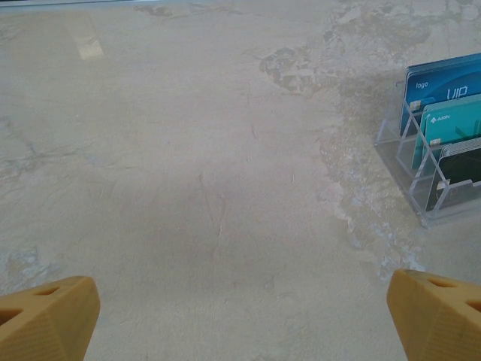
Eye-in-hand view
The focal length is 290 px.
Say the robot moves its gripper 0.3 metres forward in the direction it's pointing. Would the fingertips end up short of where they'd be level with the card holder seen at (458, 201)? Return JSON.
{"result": false}
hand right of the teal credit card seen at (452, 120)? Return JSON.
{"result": false}
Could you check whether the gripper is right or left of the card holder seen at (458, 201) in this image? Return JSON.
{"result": "left"}
